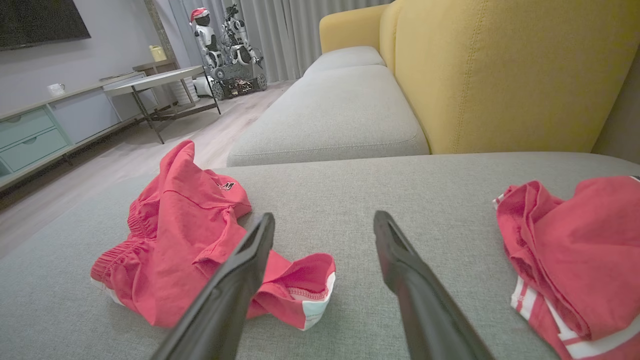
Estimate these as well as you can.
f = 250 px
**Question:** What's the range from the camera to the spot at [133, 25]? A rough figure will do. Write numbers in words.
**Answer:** nine feet

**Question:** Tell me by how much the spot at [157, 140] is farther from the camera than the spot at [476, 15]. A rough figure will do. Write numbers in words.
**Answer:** six feet

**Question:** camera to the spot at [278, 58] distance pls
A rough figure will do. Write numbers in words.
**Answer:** eleven feet

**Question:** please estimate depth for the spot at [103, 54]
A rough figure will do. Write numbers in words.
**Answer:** eight feet

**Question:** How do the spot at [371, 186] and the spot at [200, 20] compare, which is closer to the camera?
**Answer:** the spot at [371, 186]

